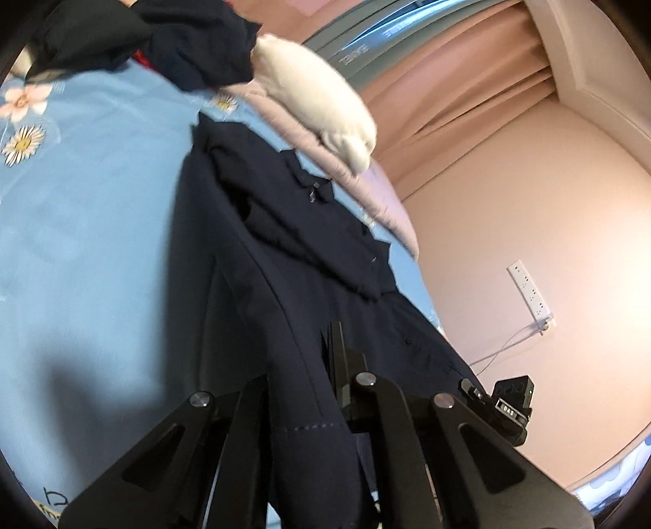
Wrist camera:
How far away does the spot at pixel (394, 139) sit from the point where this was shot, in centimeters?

144.4 cm

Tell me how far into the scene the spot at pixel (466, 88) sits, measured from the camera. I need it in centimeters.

109.9 cm

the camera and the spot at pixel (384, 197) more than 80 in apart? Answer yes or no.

no

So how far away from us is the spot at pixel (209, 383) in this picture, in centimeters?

16.9 cm

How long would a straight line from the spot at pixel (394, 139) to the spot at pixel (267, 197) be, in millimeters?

1423 mm

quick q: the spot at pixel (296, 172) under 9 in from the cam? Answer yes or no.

no

